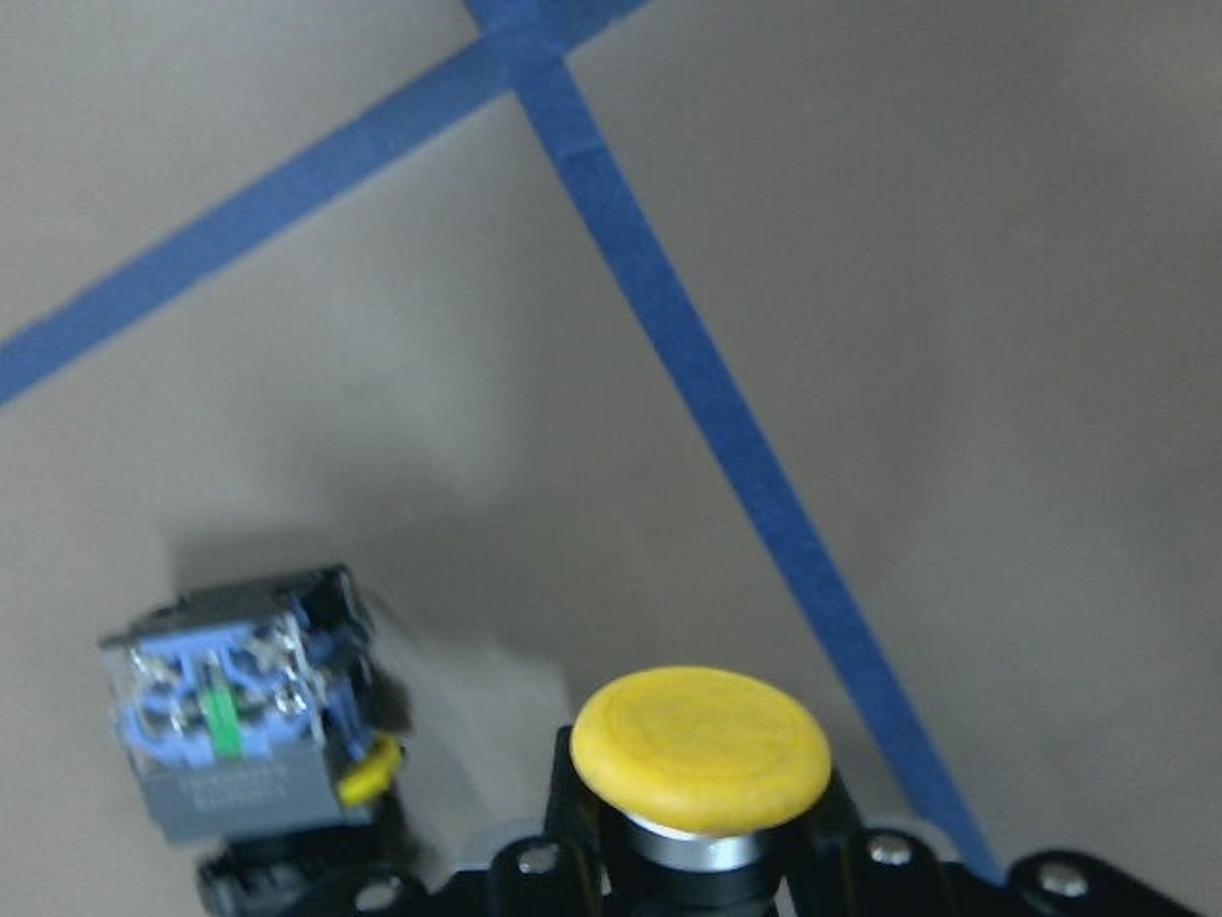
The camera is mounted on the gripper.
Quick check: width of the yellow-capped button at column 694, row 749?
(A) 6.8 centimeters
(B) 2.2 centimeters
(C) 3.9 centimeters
(C) 3.9 centimeters
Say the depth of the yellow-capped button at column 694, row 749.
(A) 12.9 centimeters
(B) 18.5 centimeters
(A) 12.9 centimeters
